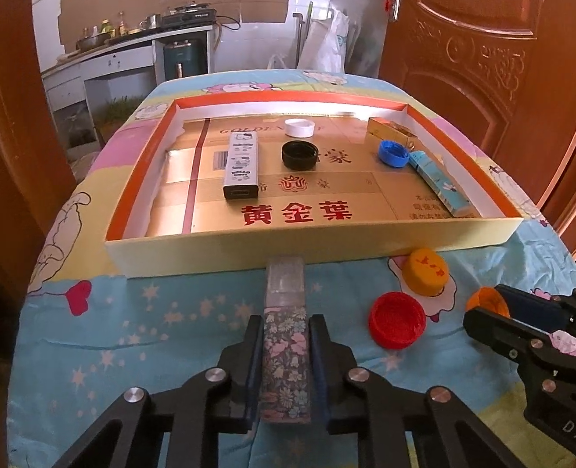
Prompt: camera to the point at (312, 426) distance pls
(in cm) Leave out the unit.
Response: 9.6

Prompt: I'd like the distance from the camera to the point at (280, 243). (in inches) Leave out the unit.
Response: 5.4

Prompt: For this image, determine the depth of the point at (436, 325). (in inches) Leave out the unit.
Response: 5.2

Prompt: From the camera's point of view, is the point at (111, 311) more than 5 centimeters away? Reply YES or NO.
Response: YES

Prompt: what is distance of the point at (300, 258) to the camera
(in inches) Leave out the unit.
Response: 5.5

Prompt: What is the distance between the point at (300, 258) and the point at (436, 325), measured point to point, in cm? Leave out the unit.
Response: 8.8

